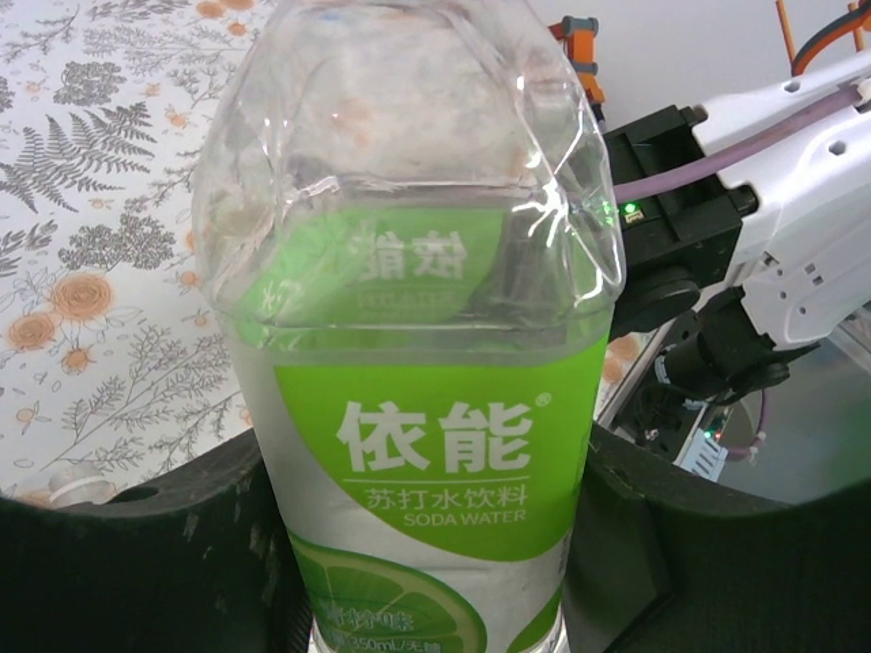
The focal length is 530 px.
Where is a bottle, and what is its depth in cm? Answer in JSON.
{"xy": [410, 250], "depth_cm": 6.1}
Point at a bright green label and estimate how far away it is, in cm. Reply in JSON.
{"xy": [464, 456], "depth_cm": 7.1}
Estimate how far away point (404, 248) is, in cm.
6.1
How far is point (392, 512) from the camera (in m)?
0.08
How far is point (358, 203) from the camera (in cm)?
6.2
